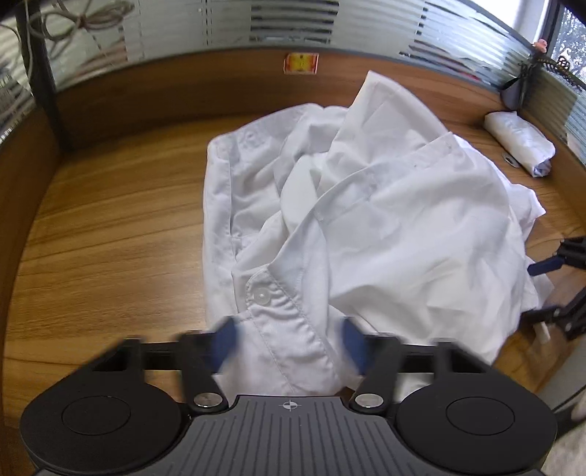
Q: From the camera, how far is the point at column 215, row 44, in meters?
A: I'd say 0.332 m.
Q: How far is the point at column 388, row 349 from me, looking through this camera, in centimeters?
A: Roughly 7.7 cm.
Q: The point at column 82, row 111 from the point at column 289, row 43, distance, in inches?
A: It comes to 14.6 in.
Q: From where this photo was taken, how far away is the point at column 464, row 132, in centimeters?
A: The point at column 464, row 132 sits about 53.4 cm away.
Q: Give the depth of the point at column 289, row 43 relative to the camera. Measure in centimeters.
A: I'd say 36.4 cm.
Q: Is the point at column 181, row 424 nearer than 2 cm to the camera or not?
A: No
